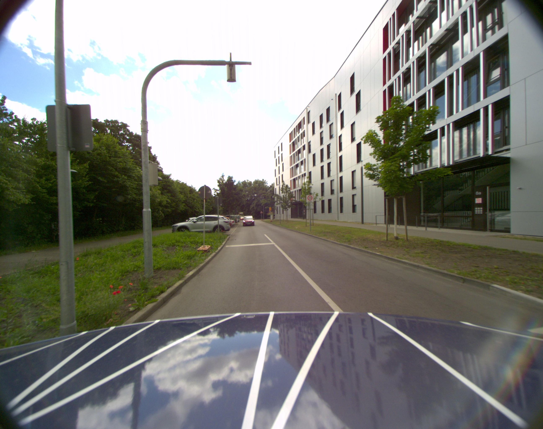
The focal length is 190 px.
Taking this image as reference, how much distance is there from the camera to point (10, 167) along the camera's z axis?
25.1 ft

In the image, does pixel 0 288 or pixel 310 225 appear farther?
pixel 310 225

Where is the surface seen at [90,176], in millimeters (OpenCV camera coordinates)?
(-11883, -2602, 12436)

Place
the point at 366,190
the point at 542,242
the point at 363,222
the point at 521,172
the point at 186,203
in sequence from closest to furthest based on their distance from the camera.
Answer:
the point at 542,242, the point at 521,172, the point at 363,222, the point at 366,190, the point at 186,203

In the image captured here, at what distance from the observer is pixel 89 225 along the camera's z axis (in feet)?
45.4

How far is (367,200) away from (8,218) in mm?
24771

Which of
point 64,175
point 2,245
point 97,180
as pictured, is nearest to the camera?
point 2,245

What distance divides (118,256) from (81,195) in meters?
8.63

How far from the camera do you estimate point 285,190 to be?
1238 inches

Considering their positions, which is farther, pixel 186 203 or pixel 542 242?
pixel 186 203

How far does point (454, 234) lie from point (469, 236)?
89 centimetres

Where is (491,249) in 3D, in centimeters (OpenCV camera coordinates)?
(733, 110, 637)

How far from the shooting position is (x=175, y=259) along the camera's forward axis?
24.2 feet

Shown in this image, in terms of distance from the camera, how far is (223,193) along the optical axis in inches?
1327

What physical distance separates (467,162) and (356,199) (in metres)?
11.8

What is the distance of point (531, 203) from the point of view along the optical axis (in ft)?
25.8

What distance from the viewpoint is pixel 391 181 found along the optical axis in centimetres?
764

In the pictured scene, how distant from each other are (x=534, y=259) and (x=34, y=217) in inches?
758

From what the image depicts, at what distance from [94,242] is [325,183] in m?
27.8

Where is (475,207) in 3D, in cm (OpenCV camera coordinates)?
(1066, -49, 1001)

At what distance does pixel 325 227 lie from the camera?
18.1m

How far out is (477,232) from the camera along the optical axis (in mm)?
9961

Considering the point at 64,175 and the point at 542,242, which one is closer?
the point at 542,242
